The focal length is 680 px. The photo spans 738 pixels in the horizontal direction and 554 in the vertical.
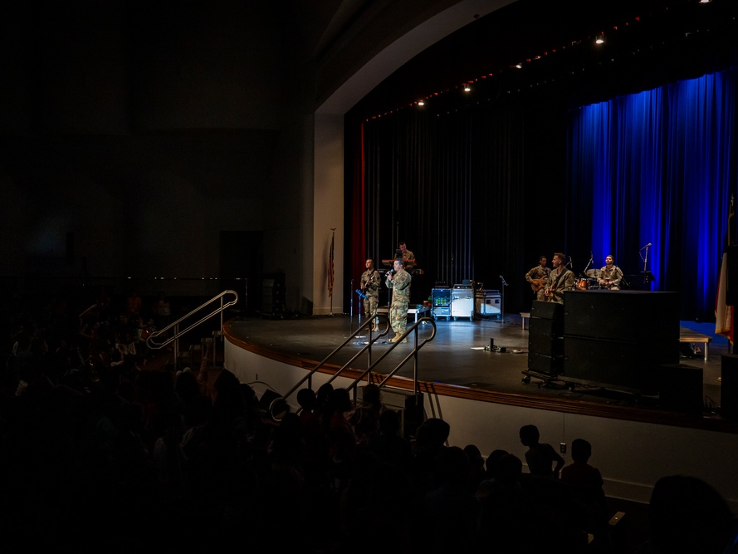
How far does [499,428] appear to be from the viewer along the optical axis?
21.4ft

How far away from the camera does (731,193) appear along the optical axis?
12.4 metres

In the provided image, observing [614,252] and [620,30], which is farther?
[614,252]

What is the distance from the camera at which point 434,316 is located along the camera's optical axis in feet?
49.0

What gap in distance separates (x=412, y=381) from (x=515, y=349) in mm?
3290

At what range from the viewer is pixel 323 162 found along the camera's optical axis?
626 inches

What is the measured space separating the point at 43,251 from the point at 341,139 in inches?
351

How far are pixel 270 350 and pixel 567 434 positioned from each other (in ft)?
15.9

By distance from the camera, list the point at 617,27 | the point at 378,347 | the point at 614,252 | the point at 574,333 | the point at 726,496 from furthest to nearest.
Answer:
the point at 614,252, the point at 378,347, the point at 617,27, the point at 574,333, the point at 726,496

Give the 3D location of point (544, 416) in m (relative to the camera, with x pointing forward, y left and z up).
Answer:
(6.23, -1.60, -1.27)

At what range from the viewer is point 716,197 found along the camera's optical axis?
509 inches

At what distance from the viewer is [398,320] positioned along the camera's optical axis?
37.1 ft

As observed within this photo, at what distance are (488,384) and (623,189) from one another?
29.6 feet

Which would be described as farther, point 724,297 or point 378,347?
point 378,347

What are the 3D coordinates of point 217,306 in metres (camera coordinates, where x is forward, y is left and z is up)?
(16.88, 3.79, -0.73)

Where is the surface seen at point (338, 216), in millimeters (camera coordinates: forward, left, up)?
(16270, 738, 1452)

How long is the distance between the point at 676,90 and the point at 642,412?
986cm

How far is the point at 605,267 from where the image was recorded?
11773mm

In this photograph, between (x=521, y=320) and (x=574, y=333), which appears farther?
(x=521, y=320)

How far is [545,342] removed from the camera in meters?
7.11

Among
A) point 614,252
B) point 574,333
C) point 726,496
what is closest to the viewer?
point 726,496

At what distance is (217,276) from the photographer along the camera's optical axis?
18731 millimetres

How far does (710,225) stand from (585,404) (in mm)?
8764
